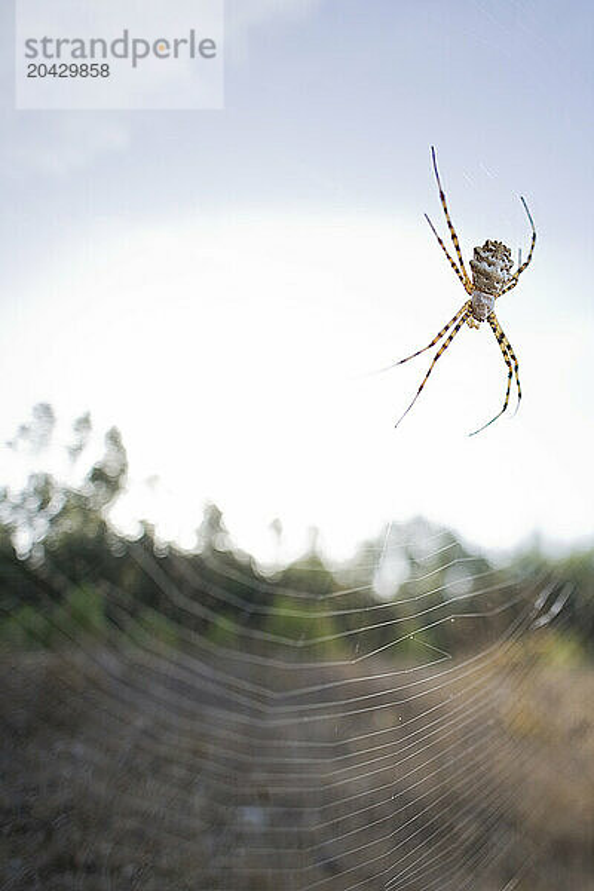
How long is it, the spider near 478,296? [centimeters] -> I make the spider near 478,296 about 6.8cm.
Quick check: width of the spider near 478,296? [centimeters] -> Probably around 3.3cm.
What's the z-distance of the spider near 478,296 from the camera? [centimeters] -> 27.7cm or so.
